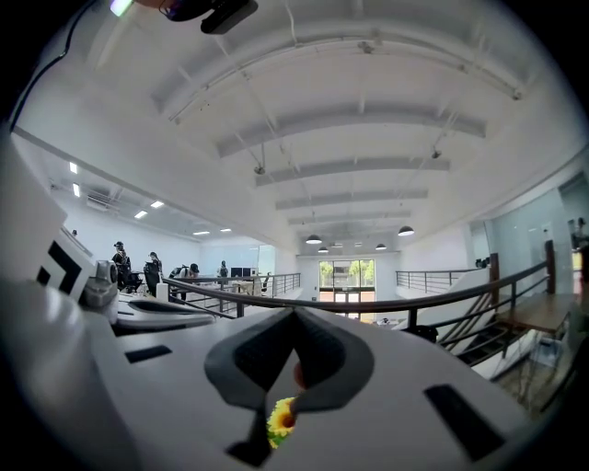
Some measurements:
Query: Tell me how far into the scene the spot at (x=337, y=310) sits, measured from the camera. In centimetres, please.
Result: about 88.7 centimetres
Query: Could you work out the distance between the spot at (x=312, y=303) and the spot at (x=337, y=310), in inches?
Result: about 7.3 inches
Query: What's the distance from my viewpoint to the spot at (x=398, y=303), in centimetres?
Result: about 77.5 centimetres
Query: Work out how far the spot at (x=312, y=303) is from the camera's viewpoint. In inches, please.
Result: about 37.8 inches
